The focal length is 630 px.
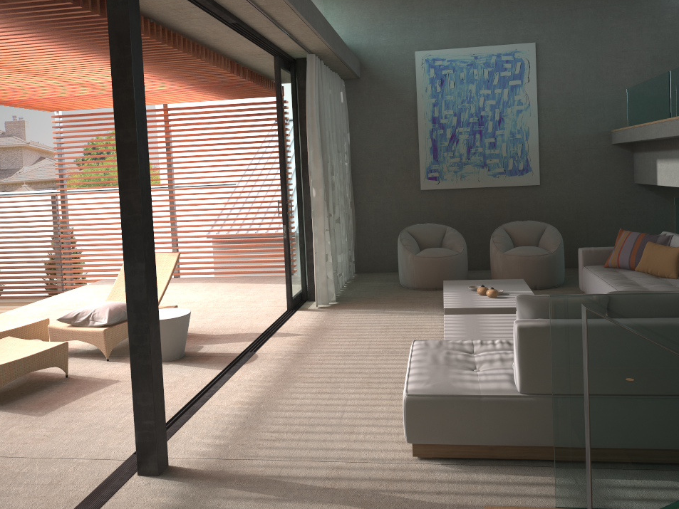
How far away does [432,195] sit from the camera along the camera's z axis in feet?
30.7

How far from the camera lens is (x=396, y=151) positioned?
935 centimetres

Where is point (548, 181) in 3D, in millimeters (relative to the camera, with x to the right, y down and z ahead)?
(3042, -1054, 9054)

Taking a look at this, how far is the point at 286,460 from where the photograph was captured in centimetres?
357

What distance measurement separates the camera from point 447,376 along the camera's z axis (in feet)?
11.8

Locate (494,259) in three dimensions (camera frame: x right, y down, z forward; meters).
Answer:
(1.98, 0.06, 8.05)

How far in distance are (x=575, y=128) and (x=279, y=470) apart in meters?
7.20

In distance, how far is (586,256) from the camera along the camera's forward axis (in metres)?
6.98

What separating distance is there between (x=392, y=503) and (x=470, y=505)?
360mm

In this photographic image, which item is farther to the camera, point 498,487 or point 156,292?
point 156,292

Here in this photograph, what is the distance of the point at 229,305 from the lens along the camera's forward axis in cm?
791

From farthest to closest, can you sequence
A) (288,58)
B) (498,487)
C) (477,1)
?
(477,1)
(288,58)
(498,487)

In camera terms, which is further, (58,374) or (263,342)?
(263,342)

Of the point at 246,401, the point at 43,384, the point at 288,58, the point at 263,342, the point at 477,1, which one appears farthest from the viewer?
the point at 477,1

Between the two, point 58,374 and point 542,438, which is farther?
point 58,374

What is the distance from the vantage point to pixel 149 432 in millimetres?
3451

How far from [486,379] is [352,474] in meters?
0.89

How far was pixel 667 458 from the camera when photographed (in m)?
2.85

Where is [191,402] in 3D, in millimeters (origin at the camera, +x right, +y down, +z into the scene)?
(-1050, 1044, 4579)

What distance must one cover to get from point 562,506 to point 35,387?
404 centimetres

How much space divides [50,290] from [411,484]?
30.0ft

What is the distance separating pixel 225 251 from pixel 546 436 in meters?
7.39

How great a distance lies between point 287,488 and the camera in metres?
3.27
